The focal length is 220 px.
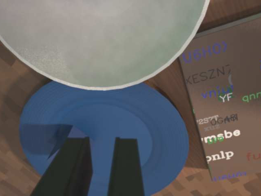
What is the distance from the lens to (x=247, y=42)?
0.208 m

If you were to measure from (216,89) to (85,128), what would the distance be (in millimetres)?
175

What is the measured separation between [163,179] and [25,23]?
0.268 m

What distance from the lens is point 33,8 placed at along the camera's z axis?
0.207 meters

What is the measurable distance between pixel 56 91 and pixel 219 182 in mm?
278

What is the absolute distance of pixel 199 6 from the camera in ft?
0.539

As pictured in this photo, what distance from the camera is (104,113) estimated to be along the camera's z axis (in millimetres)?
284

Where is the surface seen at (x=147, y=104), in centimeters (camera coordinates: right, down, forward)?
(2.1, 0.8, 26.4)

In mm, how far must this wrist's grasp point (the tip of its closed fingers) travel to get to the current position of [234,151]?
248

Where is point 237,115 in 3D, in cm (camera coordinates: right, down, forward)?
(12.4, 2.1, 25.0)

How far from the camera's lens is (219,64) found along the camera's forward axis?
0.221m

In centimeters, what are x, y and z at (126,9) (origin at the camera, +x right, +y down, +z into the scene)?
(-0.4, -8.9, 21.9)

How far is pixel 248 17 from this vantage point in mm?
214

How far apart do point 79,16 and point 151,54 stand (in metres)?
0.085

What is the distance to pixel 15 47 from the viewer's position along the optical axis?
0.187 m

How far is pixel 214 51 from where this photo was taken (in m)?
0.215

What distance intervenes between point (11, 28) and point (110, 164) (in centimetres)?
22.1

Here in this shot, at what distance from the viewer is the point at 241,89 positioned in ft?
0.763

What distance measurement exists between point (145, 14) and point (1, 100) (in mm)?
215
